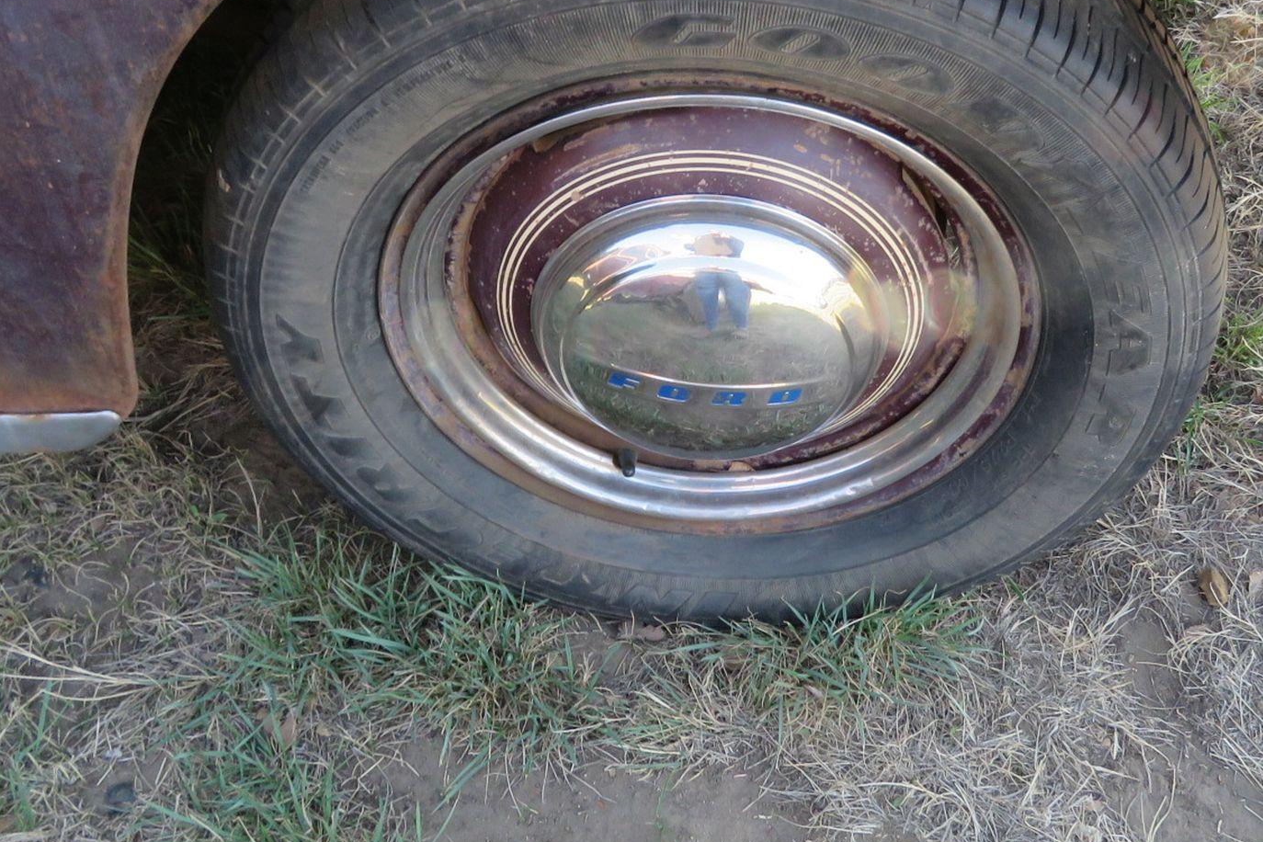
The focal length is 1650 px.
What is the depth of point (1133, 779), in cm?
134.0
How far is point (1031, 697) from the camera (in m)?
1.380
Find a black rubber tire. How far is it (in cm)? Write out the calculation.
Location: (706, 2)
Opposite edges: (217, 175), (1216, 188)
Size in the image = √((1216 − 217)² + (188 − 175)²) = 999 px
Actual size ≈ 66.0 cm
Depth = focal length × actual size / size in the image = 1650 × 66.0 / 999 = 109.0 cm
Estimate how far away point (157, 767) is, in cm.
131.5
